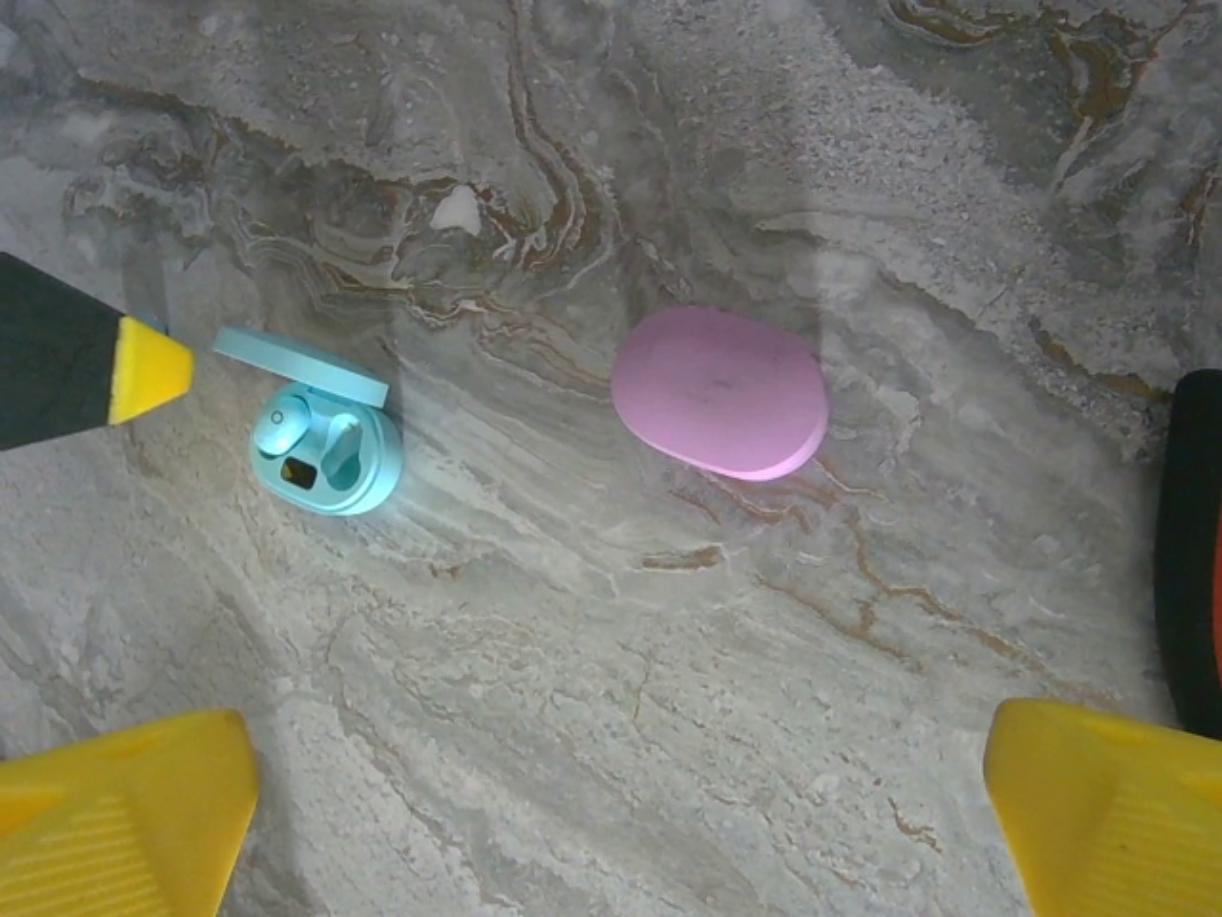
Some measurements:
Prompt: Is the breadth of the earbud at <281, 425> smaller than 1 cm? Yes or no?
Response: no

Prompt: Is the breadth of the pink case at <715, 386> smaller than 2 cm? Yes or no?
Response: no

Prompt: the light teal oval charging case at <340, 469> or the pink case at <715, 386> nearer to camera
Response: pink case

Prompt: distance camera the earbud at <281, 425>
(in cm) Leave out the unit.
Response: 25.2

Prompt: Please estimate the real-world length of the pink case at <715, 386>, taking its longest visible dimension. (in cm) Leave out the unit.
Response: 5.9

